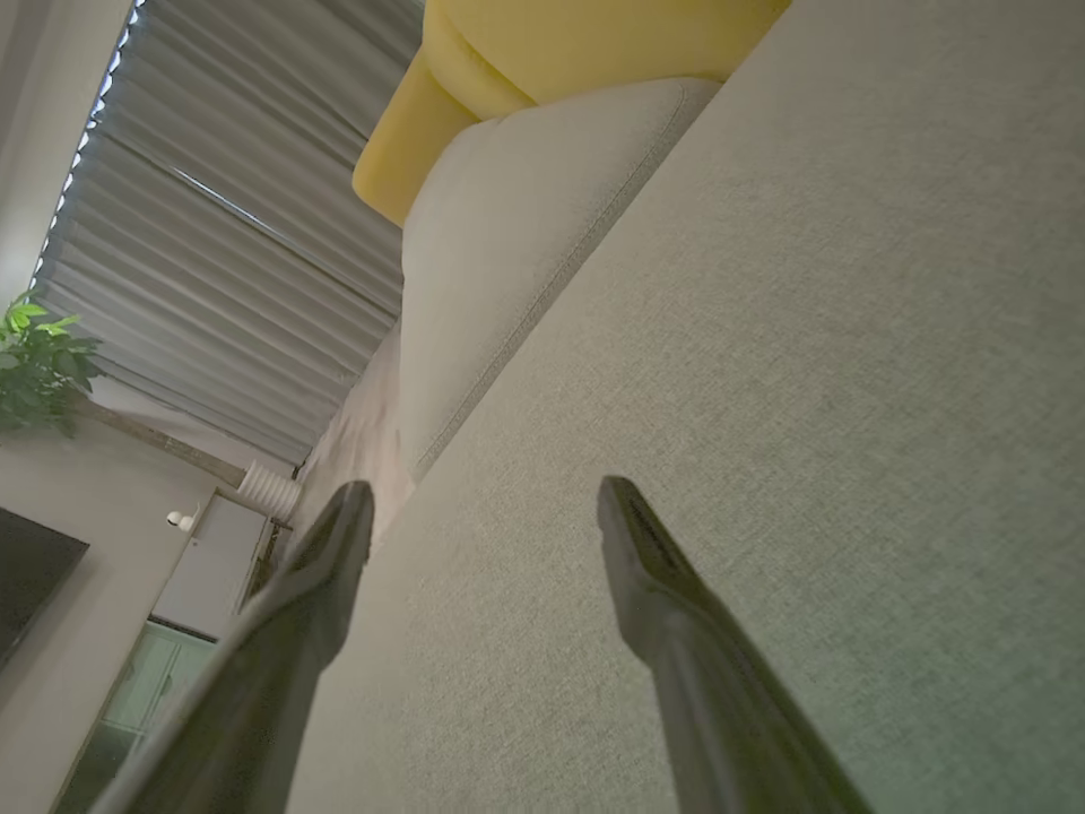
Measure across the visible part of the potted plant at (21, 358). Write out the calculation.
Actual span ≈ 74.0 cm
Opposite edges: (15, 298), (29, 433)
Span in pixels = sqrt((29 - 15)^2 + (433 - 298)^2) = 136 px
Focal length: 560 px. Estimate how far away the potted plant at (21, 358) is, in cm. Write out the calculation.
Depth = focal length * actual span / span in pixels = 560 * 74.0 / 136 = 304.7 cm
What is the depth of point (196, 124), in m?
3.170
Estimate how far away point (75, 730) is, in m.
2.116
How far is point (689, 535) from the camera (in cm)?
19.2
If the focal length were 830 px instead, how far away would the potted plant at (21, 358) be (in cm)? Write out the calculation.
Depth = focal length * actual span / span in pixels = 830 * 74.0 / 136 = 451.6 cm
